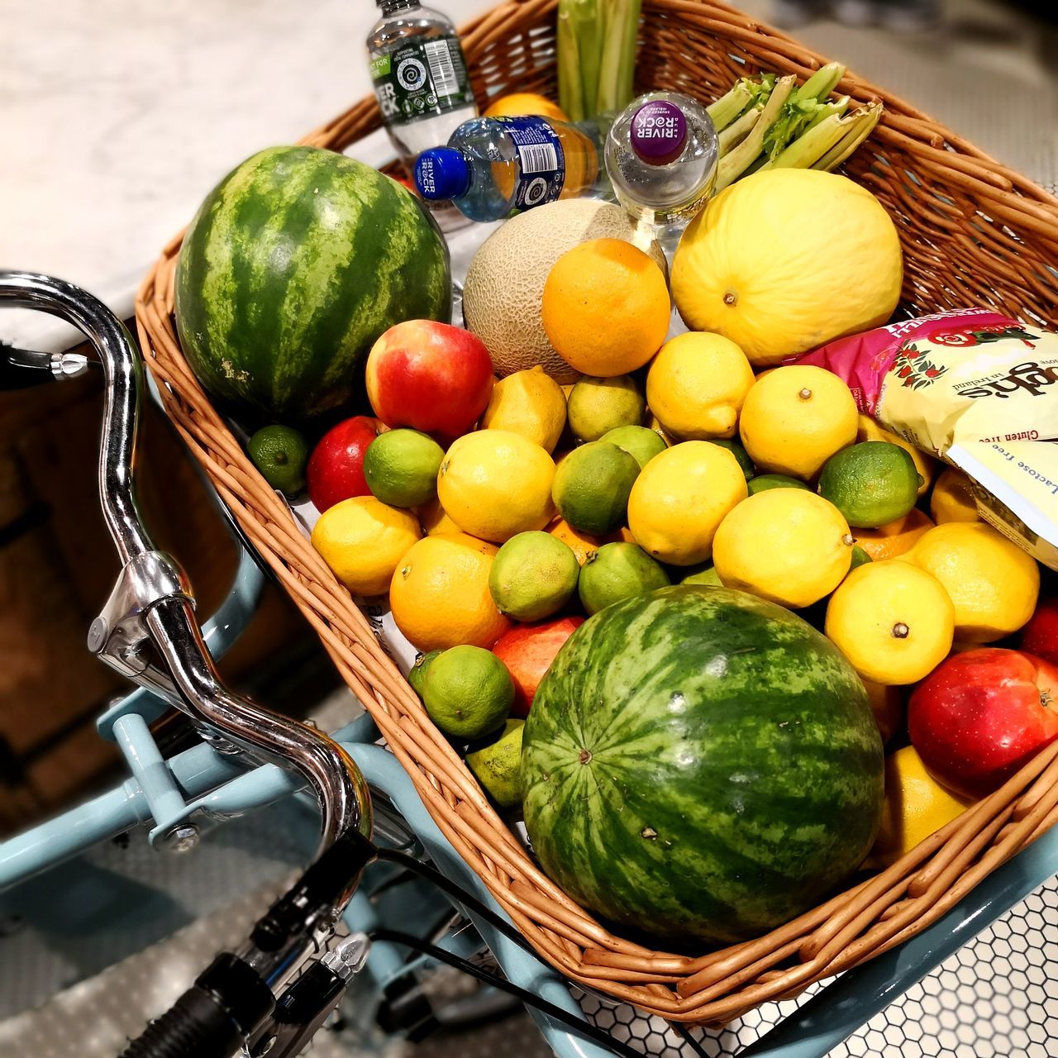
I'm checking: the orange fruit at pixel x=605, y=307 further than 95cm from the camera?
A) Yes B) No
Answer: B
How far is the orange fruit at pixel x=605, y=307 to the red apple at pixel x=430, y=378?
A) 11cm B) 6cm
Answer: A
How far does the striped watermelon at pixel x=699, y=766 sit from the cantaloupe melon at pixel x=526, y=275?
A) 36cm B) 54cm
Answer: A
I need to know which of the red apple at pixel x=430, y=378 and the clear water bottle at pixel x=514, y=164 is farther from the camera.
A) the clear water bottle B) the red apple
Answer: A
